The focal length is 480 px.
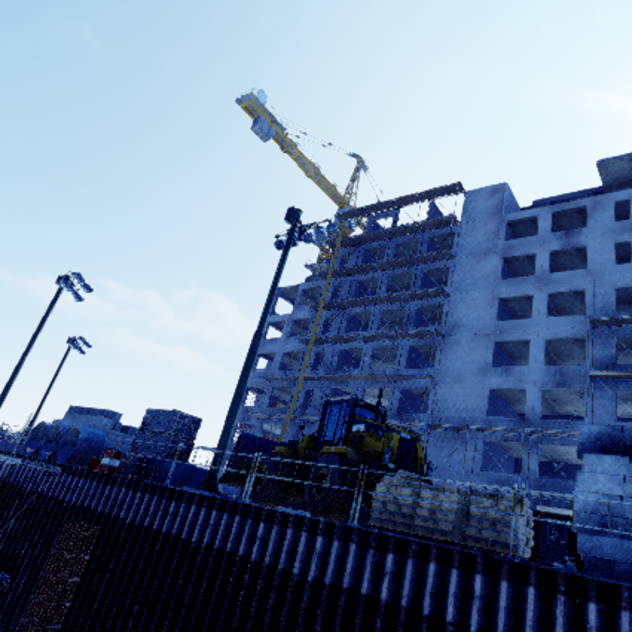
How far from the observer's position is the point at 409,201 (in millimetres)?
49943

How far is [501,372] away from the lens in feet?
116

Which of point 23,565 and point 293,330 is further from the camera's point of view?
point 293,330

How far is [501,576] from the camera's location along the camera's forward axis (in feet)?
27.8

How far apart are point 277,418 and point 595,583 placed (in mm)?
39942

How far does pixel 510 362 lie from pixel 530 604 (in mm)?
35327

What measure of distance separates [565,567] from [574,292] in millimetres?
30587

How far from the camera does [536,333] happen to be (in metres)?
34.8

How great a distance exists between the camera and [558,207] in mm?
38569

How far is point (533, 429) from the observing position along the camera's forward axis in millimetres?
30235

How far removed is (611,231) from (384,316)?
22274 mm

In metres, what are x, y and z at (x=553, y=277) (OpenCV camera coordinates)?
(19.13, -3.11, 35.95)

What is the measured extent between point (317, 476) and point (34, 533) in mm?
12221

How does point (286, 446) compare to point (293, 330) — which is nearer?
point (286, 446)

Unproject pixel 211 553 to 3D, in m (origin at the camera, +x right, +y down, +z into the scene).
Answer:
(-2.77, 6.55, 13.61)

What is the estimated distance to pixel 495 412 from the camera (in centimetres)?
3703

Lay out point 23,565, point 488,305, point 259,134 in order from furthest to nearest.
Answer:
point 259,134 > point 488,305 > point 23,565

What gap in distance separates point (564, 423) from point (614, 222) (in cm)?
1654

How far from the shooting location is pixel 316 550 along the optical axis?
11319 millimetres

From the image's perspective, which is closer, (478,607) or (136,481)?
(478,607)

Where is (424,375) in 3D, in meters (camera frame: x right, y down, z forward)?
(8.93, 4.80, 37.69)

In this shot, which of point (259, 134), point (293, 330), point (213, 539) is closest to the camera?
point (213, 539)

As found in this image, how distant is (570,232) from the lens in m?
36.8
